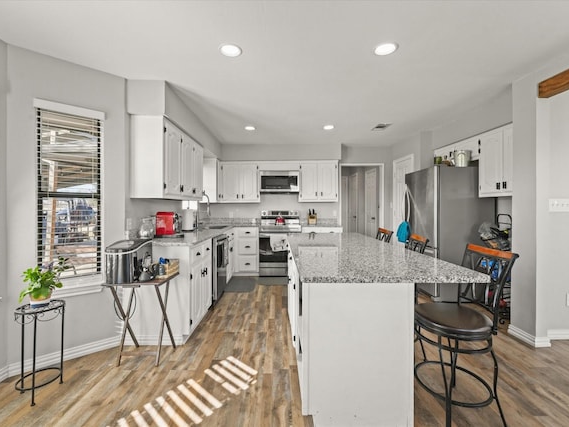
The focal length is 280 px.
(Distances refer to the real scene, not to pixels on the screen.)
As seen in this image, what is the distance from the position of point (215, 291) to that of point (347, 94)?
9.11 ft

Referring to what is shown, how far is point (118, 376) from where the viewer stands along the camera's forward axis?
2.07 metres

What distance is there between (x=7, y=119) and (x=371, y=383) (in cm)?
303

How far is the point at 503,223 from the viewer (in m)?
3.46

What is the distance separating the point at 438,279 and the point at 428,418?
0.89 metres

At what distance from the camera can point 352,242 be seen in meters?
2.70

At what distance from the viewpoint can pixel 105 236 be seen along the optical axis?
2482 mm

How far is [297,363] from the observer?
6.93 feet

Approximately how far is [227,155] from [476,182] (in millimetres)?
4058

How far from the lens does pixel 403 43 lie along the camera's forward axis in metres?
2.09

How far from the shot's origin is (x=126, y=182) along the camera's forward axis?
8.65 feet

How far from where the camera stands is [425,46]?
213cm

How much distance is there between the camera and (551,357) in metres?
2.34

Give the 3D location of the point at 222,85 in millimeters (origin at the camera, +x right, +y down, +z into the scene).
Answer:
(-616, -1272, 2813)

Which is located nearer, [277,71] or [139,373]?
[139,373]

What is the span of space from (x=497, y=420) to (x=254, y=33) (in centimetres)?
285

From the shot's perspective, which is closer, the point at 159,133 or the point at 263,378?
the point at 263,378

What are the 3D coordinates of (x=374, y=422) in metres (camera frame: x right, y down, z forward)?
(0.48, 1.12, 1.52)

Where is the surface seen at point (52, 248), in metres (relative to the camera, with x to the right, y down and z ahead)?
(-1.87, 0.28, 2.27)

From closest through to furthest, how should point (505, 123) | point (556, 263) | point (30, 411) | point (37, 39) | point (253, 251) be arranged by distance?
1. point (30, 411)
2. point (37, 39)
3. point (556, 263)
4. point (505, 123)
5. point (253, 251)

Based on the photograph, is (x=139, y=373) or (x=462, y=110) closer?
(x=139, y=373)

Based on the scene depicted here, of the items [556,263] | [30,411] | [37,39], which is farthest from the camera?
[556,263]

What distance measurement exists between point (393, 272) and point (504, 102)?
9.43 ft
